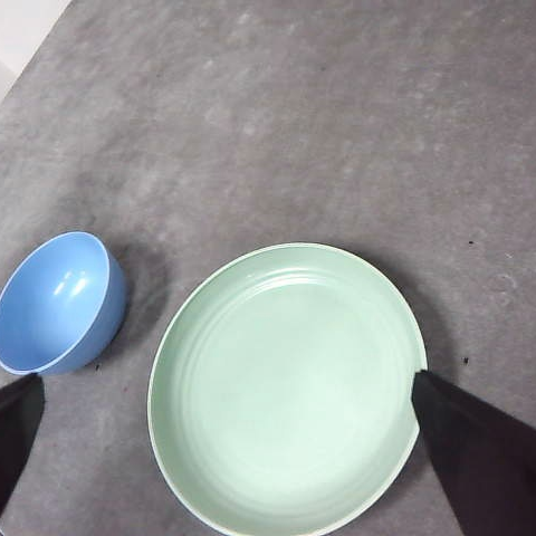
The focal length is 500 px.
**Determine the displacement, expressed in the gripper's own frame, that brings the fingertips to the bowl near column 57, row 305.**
170mm to the left; 147mm down; 352mm forward

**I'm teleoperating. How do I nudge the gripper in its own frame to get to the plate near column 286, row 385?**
41mm to the right; 133mm down; 194mm forward

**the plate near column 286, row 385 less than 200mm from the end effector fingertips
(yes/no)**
no

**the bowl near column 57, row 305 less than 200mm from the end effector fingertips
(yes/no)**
no

